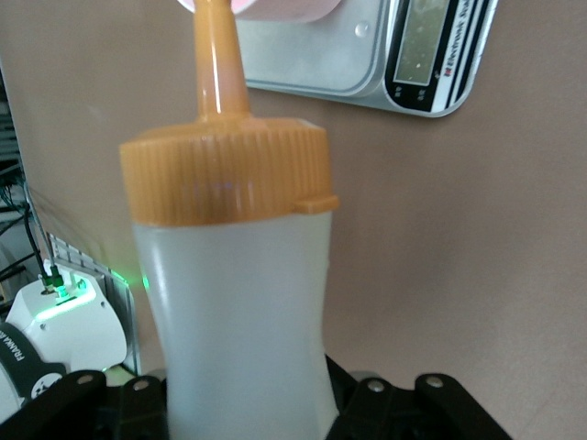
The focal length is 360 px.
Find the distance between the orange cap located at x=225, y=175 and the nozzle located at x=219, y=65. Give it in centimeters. 3.3
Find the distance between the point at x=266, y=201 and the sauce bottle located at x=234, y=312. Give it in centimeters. 3.0
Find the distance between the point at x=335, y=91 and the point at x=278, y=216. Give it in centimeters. 16.8
